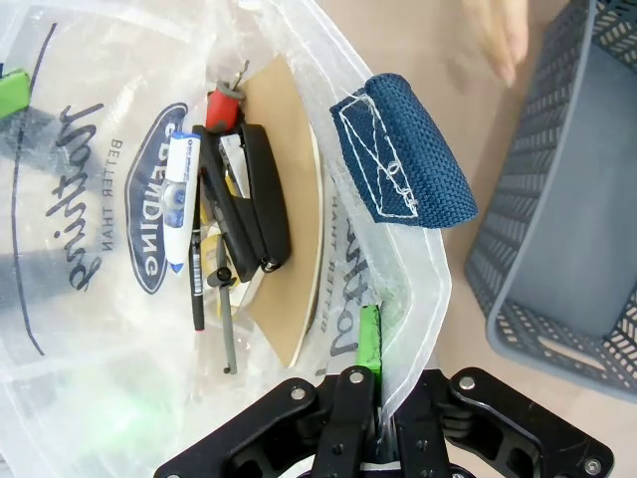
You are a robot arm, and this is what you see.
Next: the white tube located at (x=180, y=199) or the spot at pixel (x=213, y=449), which is closer to the camera?
[a] the spot at pixel (x=213, y=449) [b] the white tube located at (x=180, y=199)
-> [a]
How far does the spot at pixel (x=518, y=288) lie from the point of view of this shot?
[a] 205 millimetres [b] 99 millimetres [c] 143 millimetres [d] 295 millimetres
-> [d]
What depth would a depth sensor at the camera report for the spot at pixel (x=380, y=341)?
[a] 120 millimetres [b] 248 millimetres [c] 58 millimetres [d] 515 millimetres
-> [a]
